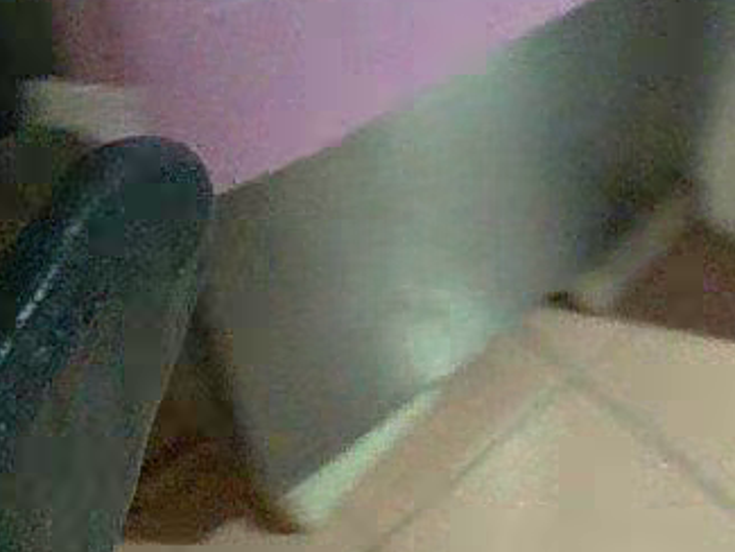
### Estimate the camera's range to the point at (64,453). Answer in inches. Round it.
3 inches.

### Let me check the distance from the point at (433,55) to the point at (566,191). Answer in inches. Round it.
Around 13 inches, point to point.

### the point at (591,351) further than 20 inches from cam
True or false?
True

### Estimate how far from the lens the point at (433,55) is. Answer in inches. Round it.
Approximately 24 inches.

### What distance is there between the point at (19,256) and the point at (600,220)? Answer in inches. Round it.
About 38 inches.

